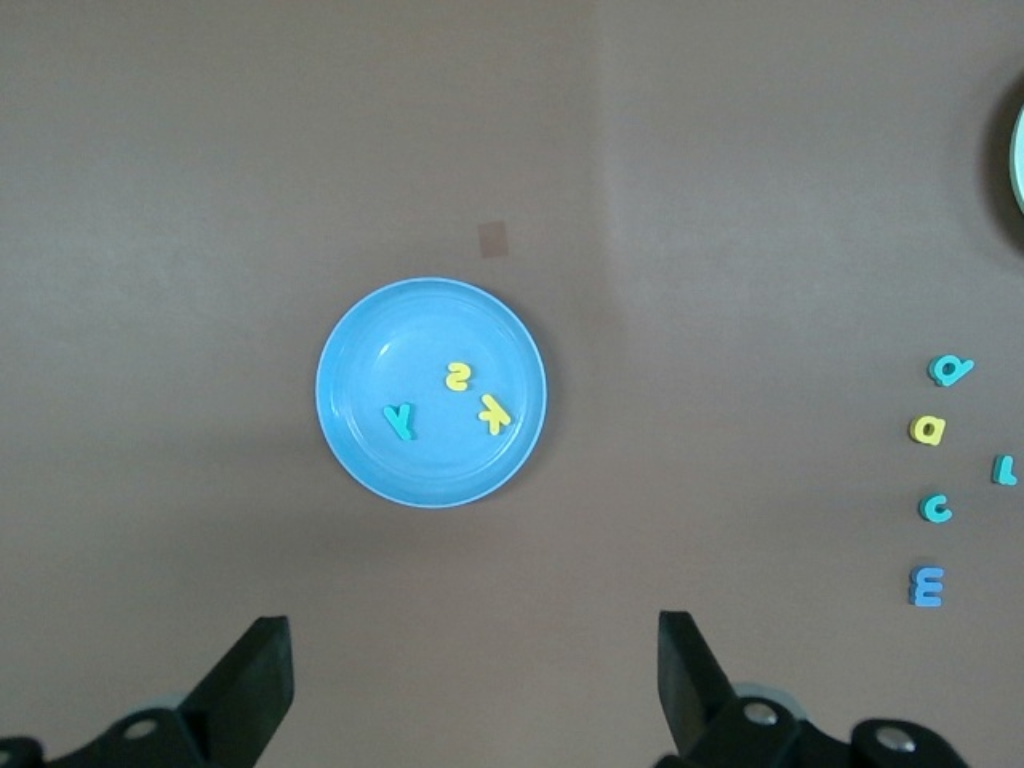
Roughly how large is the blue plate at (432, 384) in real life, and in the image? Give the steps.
Physical size ≈ 19.7 cm
Edge pixels: (316, 392), (546, 392)
Size in the image = 546 − 316 = 230 px
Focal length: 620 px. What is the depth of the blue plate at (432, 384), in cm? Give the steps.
Distance = focal length × physical size / size in the image = 620 × 19.7 / 230 = 53.1 cm
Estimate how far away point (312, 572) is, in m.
0.57
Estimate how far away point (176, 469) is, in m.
0.57
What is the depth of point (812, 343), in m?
0.54
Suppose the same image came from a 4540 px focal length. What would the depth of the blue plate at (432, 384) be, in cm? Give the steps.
Distance = focal length × physical size / size in the image = 4540 × 19.7 / 230 = 388.9 cm
